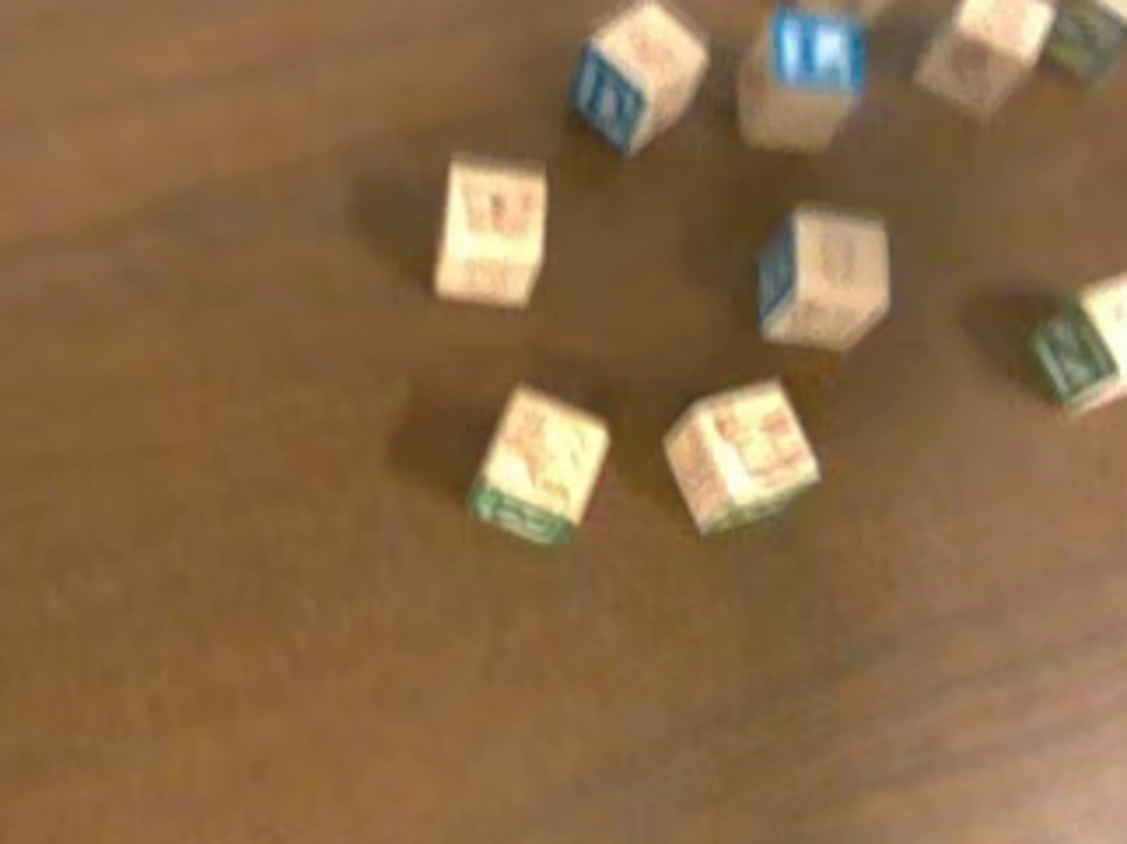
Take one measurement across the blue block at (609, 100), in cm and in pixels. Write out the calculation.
Real size ~ 3.0 cm
Endpoints: (578, 68), (639, 130)
Apparent size = sqrt((639 - 578)**2 + (130 - 68)**2) = 87 px
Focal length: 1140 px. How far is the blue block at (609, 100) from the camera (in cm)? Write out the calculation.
Depth = focal length * real size / apparent size = 1140 * 3.0 / 87 = 39.3 cm
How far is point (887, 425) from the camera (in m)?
0.377
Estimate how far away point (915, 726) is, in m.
0.347
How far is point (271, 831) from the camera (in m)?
0.321
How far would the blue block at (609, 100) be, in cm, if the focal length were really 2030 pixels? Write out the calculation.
Depth = focal length * real size / apparent size = 2030 * 3.0 / 87 = 70.0 cm
